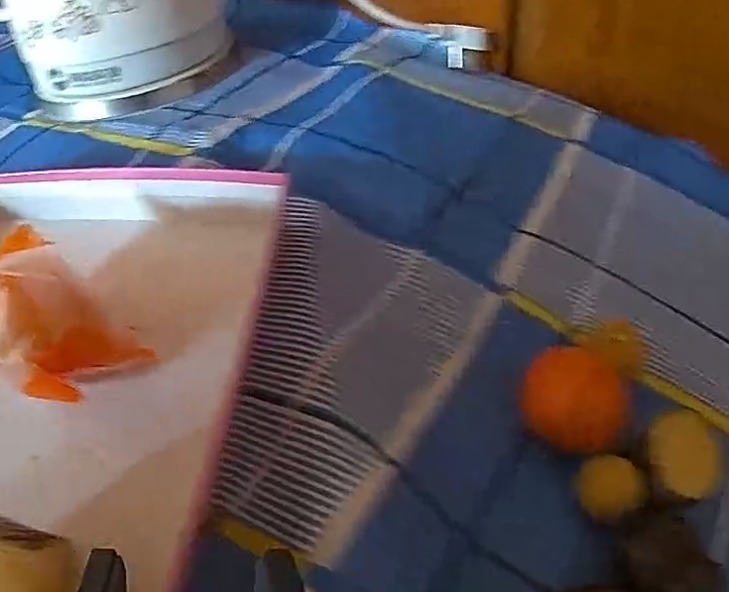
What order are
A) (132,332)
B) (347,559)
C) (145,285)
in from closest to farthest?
(347,559), (132,332), (145,285)

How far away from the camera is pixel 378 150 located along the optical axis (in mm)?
321

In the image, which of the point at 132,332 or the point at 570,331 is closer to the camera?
the point at 132,332

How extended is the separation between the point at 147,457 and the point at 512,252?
18.8 cm

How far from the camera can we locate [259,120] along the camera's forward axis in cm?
34.9

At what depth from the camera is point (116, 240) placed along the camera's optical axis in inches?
10.73

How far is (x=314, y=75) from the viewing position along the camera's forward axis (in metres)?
0.406

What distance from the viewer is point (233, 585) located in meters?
0.167

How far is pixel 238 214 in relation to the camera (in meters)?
0.272

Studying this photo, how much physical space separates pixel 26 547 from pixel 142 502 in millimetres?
44

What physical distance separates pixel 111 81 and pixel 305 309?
228 mm

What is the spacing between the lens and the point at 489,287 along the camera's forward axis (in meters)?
0.267

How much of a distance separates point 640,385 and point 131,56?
0.335 m

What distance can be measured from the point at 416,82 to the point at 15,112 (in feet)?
0.944

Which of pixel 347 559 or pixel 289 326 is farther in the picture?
pixel 289 326

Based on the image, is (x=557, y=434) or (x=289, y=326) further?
(x=289, y=326)

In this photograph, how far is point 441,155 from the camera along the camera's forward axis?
33.1cm

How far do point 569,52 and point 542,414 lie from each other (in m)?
0.315

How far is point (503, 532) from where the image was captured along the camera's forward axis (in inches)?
7.56

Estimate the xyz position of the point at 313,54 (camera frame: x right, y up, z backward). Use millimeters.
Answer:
(-28, 183, -436)

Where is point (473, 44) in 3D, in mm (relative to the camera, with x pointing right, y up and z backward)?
(88, 181, -413)

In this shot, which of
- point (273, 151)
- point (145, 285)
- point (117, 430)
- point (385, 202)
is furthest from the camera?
point (273, 151)

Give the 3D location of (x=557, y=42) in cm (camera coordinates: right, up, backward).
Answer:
(15.2, 18.7, -41.0)
